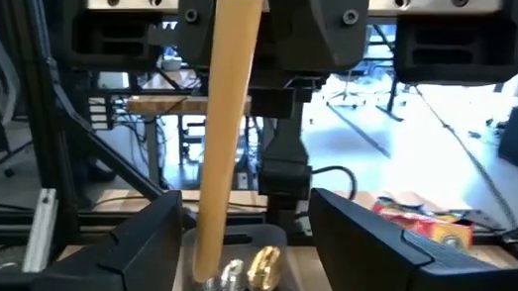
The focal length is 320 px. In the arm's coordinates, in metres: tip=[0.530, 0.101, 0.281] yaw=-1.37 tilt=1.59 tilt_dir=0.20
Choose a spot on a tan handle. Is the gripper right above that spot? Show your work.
Tan handle: pixel (224, 125)
Spot straight below the gripper: (253, 207)
Offset right in the image ≈ -0.008 m
Offset up in the image ≈ -0.021 m (as if seen from straight overhead; perspective puts the point's pixel above the landing spot)
Image right, in the arm's axes = (cos(yaw), sin(yaw)) = (cos(-1.37), sin(-1.37)) = (0.199, -0.980)
Image up, in the arm's axes = (-sin(yaw), cos(yaw)) = (0.980, 0.199)
Move = offset right × image right + offset up × image up = -0.008 × (0.199, -0.980) + (-0.021) × (0.980, 0.199) = (-0.022, 0.004) m
New position = tip + move = (0.530, 0.101) + (-0.022, 0.004) = (0.508, 0.105) m
Length of the move = √((-0.022)² + 0.004²) = 0.022 m
Lined up (within 0.02 m)? 0.022 ≥ 0.02, so no
